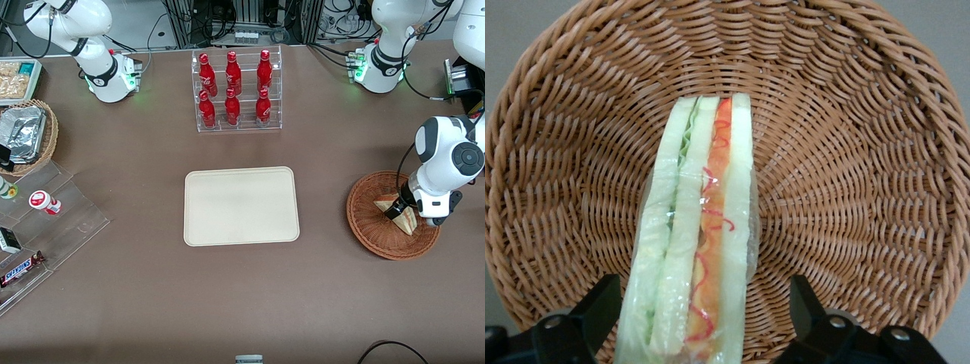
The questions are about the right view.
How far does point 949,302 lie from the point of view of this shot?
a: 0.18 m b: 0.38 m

a: 0.18 m

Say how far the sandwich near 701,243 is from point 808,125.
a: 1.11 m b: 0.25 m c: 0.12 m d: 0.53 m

c: 0.12 m

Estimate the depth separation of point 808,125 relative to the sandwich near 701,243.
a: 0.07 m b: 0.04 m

a: 0.07 m

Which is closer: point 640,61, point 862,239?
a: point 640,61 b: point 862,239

a: point 640,61

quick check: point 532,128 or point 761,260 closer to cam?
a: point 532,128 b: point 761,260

a: point 532,128

